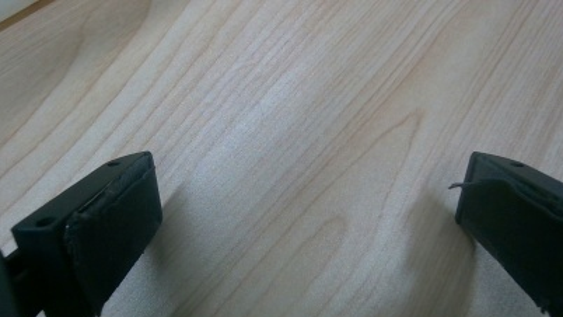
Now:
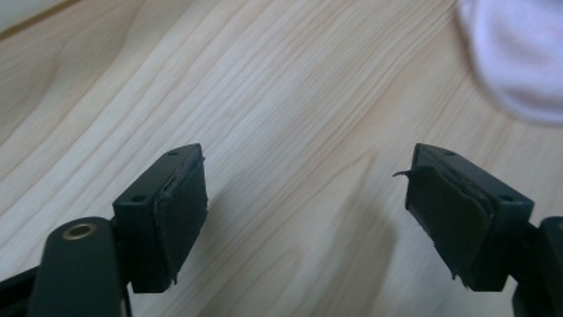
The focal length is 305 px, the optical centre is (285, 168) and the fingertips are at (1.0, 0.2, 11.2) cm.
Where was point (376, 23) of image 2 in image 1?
out of view
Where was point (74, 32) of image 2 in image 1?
[99, 4]
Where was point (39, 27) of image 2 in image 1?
[64, 0]
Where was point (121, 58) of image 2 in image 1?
[145, 27]
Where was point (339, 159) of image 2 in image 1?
[381, 122]
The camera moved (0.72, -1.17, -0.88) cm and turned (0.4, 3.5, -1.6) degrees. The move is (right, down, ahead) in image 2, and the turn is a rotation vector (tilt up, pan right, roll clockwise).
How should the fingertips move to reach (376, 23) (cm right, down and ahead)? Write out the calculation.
Same point in image 1: out of view, so can't triangulate
Estimated depth ≈ 15.1 cm
Right of the camera = (x − centre x) × depth / focal length = (376 − 285) × 15.1 / 305 = 4.5 cm
Down from the camera = (y − centre y) × depth / focal length = (23 − 168) × 15.1 / 305 = -7.2 cm
Offset = (right, down, depth) − fingertips = (4.5, -7.2, 15.1) − (1.0, 0.2, 11.2) = (3.5, -7.4, 3.9) cm
Between the fingers? no
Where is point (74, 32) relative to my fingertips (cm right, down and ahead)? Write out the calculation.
Same point in image 1: (99, 4)
Lens distortion: small
Corrected for the turn = (99, 4) rotated by (-0.4, -3.5, 1.6) degrees = (78, -5)
Shift in y = -5 − 32 = -37 px
Pixels from centre = -5 − 168 = -173 px
Depth = (focal length × move down − pixels from centre × move ahead) / shift = (305 × (-1.17) − (-173) × (-0.88)) / (-37) = (-356.85 − 152.24) / (-37) = -509.09 / (-37) = 13.8 cm
Right of the camera ≈ -9.7 cm
Down from the camera ≈ -6.2 cm
Offset = (right, down, depth) − fingertips = (-9.7, -6.2, 13.8) − (1.0, 0.2, 11.2) = (-10.7, -6.4, 2.6) cm
Between the fingers? no
